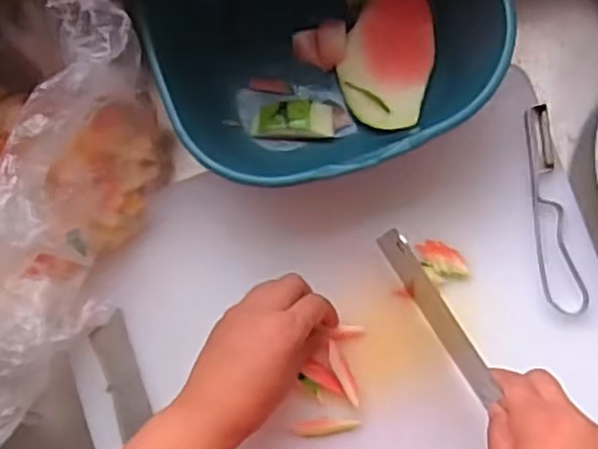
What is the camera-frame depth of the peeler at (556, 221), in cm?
53.3
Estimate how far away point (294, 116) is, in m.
0.546
